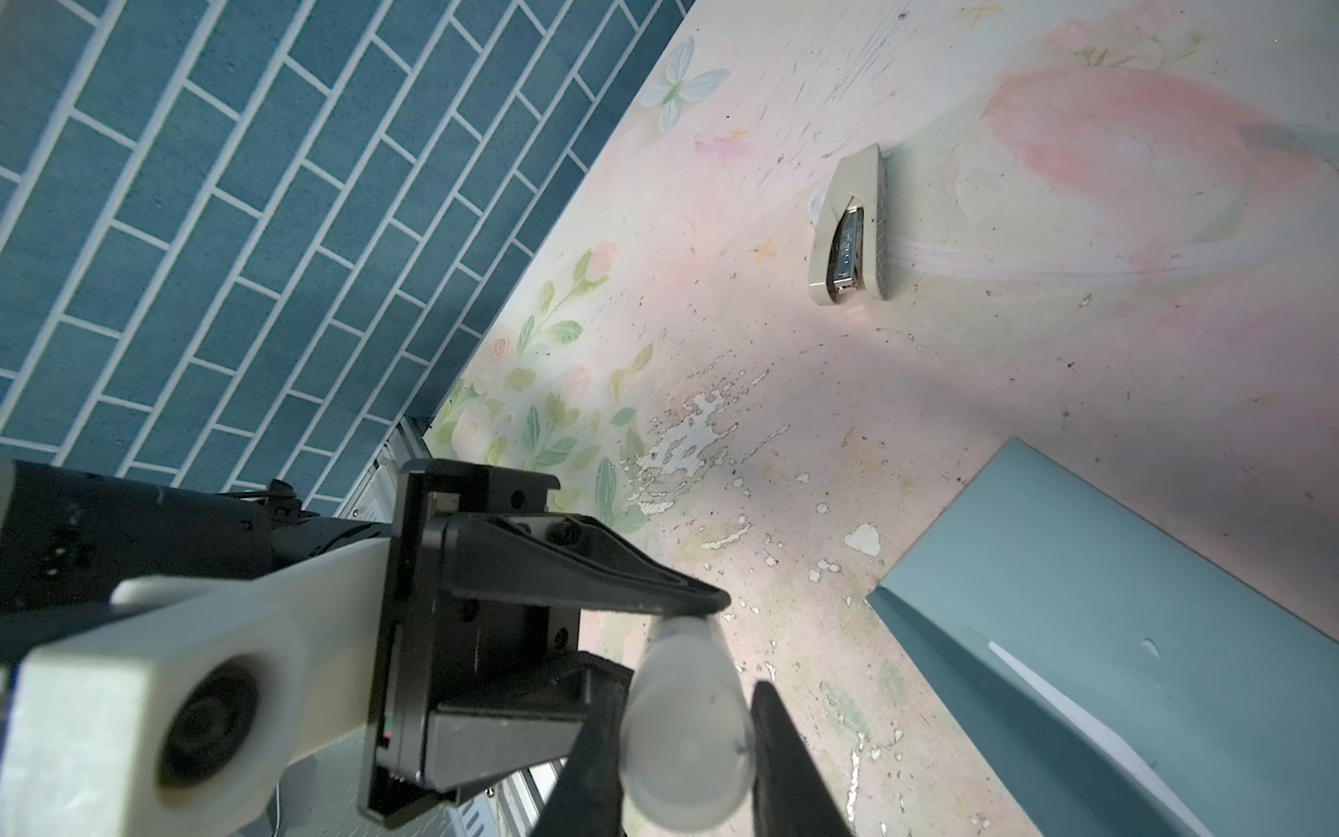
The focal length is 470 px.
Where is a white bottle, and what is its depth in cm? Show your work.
Position in the image: (685, 739)
Edge pixels: (622, 724), (751, 724)
Size in the image = 751 - 622 = 129 px
Real size ≈ 2.2 cm
Depth = focal length × real size / size in the image = 470 × 2.2 / 129 = 8.0 cm
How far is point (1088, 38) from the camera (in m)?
0.303
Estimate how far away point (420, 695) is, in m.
0.133
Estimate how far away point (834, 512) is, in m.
0.306
